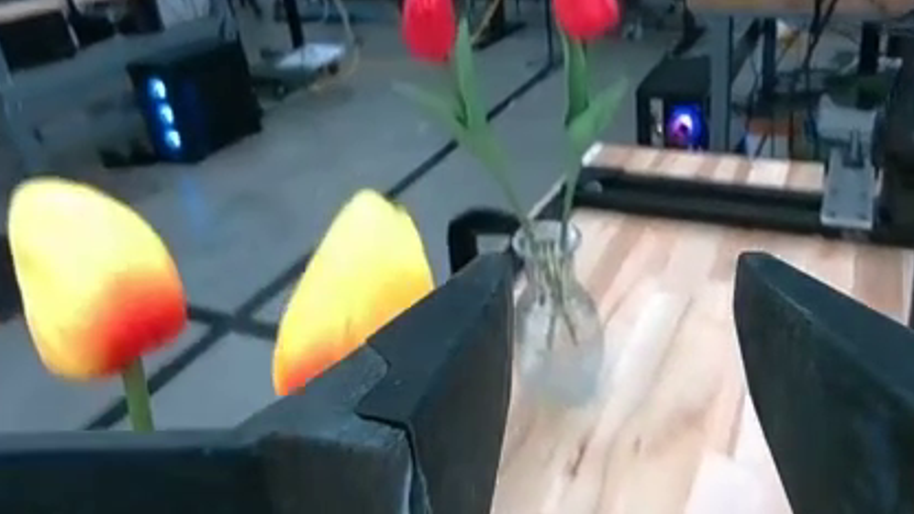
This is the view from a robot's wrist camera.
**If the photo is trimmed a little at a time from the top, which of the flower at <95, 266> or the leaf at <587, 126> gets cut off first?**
The leaf

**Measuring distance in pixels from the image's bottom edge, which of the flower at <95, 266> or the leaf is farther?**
The leaf

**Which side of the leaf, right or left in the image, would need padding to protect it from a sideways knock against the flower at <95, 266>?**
Left

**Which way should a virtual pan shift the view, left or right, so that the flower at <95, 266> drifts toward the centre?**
Left

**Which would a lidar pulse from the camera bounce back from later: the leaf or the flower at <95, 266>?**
The leaf

